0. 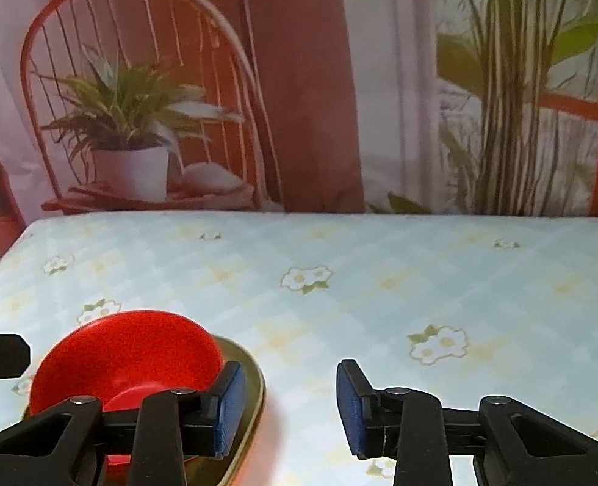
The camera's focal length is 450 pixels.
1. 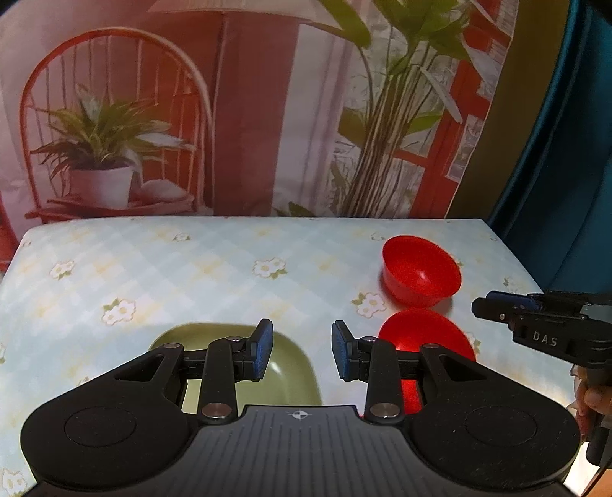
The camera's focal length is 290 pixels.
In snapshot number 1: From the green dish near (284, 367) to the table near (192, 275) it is 0.17m.
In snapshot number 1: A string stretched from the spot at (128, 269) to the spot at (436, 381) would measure 0.38m.
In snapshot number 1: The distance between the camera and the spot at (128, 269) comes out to 0.33m.
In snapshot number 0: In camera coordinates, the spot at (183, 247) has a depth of 0.48m.
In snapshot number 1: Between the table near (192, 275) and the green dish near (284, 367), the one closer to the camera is the green dish.
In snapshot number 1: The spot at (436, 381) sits 0.07m from the camera.
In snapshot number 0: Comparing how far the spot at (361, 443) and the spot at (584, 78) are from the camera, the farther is the spot at (584, 78).
